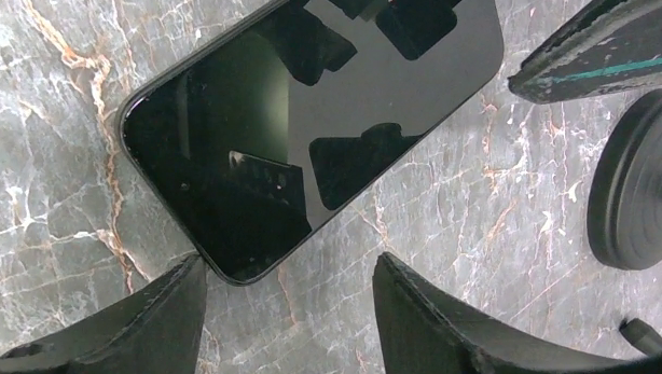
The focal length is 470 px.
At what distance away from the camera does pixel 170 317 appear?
0.101 metres

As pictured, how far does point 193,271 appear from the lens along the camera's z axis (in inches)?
4.93

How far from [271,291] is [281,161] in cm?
4.9

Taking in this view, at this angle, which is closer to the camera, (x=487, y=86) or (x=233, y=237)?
(x=233, y=237)

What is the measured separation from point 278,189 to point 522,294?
17.4 cm

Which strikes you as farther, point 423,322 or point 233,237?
point 233,237

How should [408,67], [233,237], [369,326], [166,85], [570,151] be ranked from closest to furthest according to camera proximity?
[166,85] → [233,237] → [408,67] → [369,326] → [570,151]

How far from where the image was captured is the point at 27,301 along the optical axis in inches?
4.83

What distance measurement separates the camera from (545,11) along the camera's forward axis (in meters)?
0.219

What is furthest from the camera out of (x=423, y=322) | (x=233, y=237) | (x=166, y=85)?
(x=233, y=237)

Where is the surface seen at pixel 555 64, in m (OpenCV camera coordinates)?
(0.052, -0.029, 0.115)

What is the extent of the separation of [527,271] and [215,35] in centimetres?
20.9

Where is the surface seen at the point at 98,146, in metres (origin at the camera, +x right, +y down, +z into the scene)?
(-0.065, -0.011, 0.125)

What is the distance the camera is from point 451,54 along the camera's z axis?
19.1cm

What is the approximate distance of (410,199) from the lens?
198mm

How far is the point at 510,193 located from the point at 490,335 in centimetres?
16.6

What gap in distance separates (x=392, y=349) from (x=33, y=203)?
0.103m

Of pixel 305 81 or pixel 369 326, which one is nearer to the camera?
pixel 305 81

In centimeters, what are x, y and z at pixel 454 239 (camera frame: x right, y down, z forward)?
(5.7, 2.5, 22.0)

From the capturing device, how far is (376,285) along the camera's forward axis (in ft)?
0.466

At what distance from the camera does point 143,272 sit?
140 mm

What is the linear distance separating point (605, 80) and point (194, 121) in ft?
0.353

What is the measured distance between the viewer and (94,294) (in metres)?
0.133
